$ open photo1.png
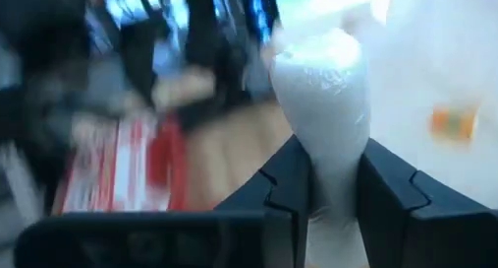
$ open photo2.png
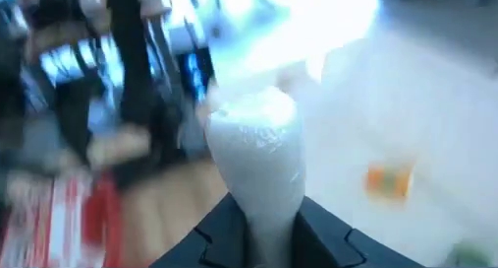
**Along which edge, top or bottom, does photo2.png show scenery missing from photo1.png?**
Top.

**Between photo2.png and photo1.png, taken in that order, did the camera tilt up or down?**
Down.

